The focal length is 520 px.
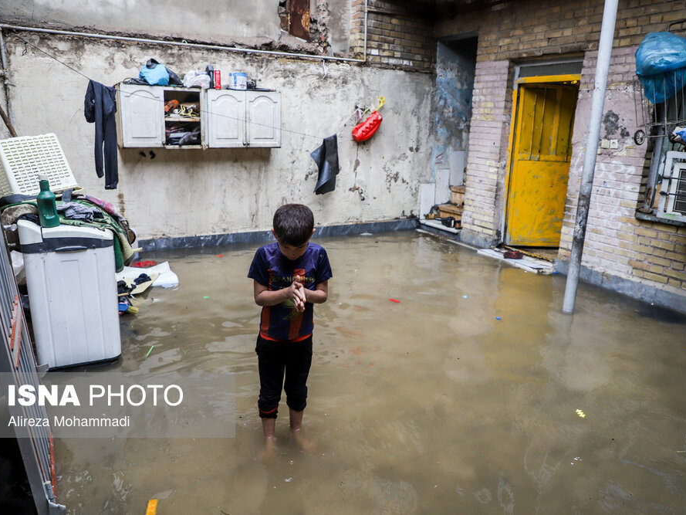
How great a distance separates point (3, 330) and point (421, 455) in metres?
2.16

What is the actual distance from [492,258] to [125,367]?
511cm

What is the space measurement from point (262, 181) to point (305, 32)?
96.6 inches

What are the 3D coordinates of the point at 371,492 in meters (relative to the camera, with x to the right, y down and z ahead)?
(0.15, 1.20, 2.65)

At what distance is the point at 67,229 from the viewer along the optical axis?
3.51 m

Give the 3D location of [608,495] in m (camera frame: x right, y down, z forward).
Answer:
(1.38, 1.23, 2.68)

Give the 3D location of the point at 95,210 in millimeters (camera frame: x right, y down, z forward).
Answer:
(-1828, -348, 3886)

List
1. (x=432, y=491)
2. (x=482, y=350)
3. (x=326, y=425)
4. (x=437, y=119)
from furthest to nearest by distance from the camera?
(x=437, y=119) → (x=482, y=350) → (x=326, y=425) → (x=432, y=491)

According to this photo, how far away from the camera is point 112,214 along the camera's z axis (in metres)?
4.23

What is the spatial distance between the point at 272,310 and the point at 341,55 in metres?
6.39

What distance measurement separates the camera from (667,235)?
17.9ft

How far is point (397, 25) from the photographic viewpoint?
26.8ft

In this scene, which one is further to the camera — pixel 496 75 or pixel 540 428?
pixel 496 75

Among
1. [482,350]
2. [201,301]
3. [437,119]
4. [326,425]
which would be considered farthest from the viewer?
[437,119]

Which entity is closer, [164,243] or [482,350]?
[482,350]

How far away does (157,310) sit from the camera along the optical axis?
4.92m

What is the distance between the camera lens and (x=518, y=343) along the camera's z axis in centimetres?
452

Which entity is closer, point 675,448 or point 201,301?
point 675,448

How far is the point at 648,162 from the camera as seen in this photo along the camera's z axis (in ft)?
18.4

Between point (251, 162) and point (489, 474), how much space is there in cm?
573

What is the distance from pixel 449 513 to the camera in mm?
2519

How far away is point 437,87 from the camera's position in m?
8.75

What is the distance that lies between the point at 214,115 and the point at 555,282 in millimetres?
4717
